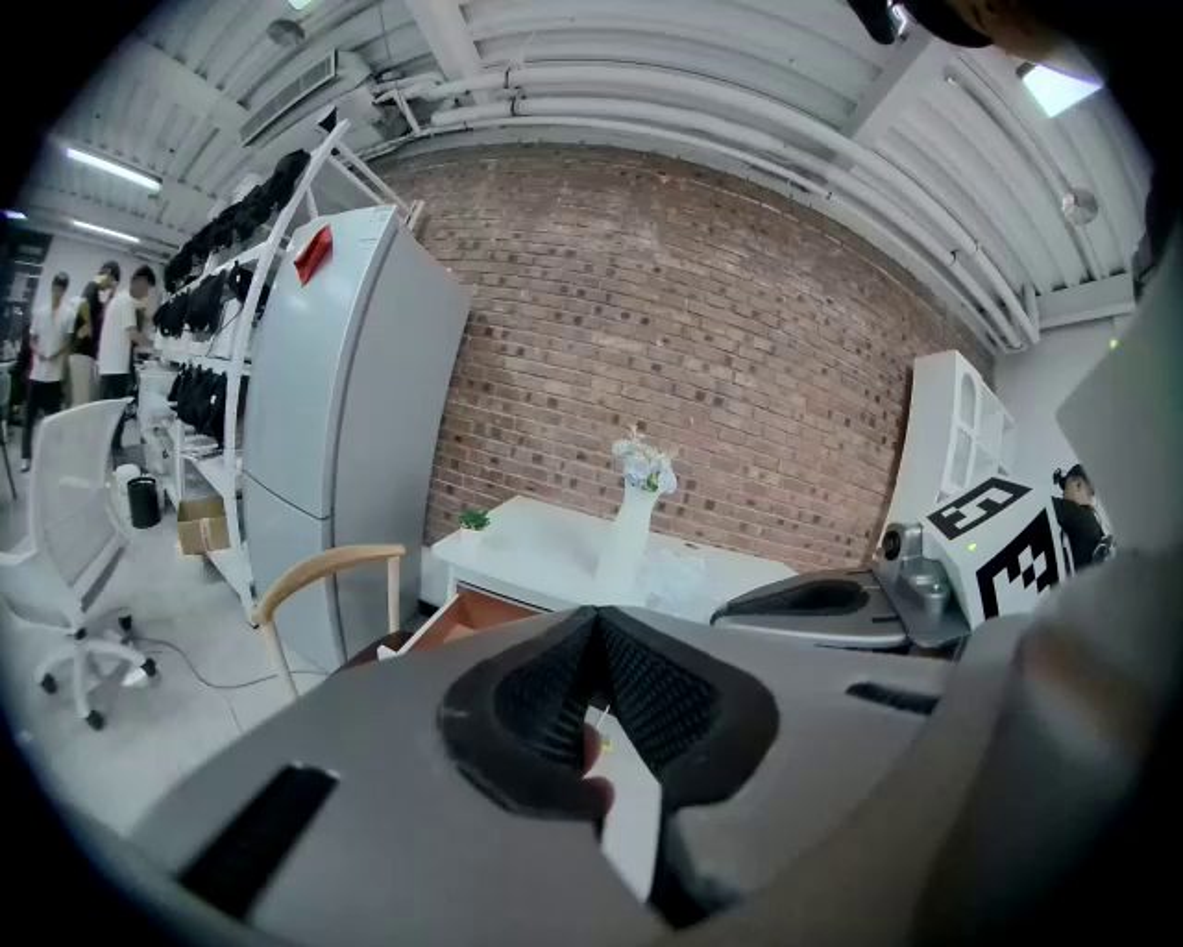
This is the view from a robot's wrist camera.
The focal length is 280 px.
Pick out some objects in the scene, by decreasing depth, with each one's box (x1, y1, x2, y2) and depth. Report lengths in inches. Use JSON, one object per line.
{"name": "small green potted plant", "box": [458, 510, 492, 551], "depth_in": 23.5}
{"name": "white flower vase", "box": [595, 485, 660, 599], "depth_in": 23.4}

